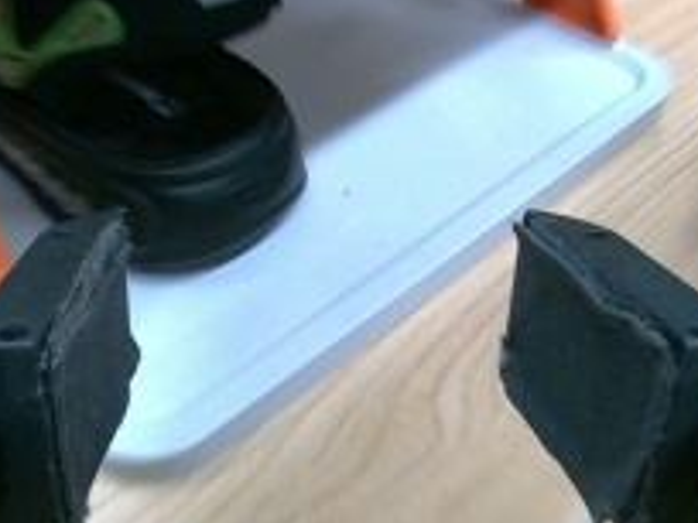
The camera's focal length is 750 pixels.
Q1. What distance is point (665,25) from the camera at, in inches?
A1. 13.3

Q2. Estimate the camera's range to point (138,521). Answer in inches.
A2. 6.3

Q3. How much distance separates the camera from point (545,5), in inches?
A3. 11.9

